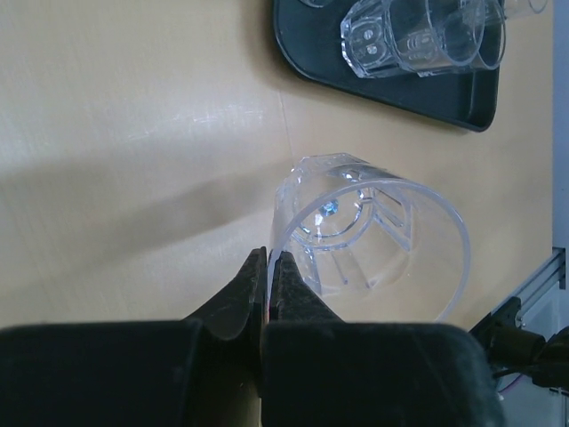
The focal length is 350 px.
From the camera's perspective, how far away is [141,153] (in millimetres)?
217

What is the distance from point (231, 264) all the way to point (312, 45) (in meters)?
0.190

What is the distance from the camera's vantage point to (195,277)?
245mm

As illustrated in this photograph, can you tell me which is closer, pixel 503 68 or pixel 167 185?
pixel 167 185

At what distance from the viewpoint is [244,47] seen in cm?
25.2

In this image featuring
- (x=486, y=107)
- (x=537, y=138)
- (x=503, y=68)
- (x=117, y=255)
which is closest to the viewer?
(x=117, y=255)

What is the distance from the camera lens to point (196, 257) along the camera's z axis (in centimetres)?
24.4

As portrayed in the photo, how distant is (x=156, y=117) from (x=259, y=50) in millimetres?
96

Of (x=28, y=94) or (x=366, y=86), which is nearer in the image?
(x=28, y=94)

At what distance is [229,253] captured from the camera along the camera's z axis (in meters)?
0.260

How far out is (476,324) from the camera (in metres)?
0.515

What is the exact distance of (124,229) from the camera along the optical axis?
0.215 meters

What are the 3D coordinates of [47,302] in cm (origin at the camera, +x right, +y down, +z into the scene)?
(-13.5, 4.7, 19.4)

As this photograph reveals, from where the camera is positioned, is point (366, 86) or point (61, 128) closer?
point (61, 128)

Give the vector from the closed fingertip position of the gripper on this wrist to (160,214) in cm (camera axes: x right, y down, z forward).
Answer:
(-7.7, -1.9, 7.8)

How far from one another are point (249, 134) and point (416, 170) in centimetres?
21.7

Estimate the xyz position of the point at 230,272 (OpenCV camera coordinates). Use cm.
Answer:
(-4.2, 4.1, 26.2)

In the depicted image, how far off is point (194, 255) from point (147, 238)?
35mm

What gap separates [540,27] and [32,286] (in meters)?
0.745

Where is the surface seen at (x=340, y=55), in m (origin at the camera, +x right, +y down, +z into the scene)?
(0.048, -0.144, 0.306)

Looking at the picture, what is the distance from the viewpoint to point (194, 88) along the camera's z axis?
0.764 feet

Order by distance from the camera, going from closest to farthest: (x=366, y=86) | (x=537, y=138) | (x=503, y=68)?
(x=366, y=86), (x=503, y=68), (x=537, y=138)

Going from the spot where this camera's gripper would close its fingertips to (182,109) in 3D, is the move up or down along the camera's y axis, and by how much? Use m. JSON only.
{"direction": "up", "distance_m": 0.088}

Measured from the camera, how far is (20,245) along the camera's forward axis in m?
0.185

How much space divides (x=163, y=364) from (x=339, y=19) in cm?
33.4

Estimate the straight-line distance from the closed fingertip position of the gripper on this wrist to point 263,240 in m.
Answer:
0.128

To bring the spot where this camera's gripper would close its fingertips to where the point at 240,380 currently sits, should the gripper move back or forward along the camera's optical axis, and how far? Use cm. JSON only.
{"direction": "back", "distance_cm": 9.4}
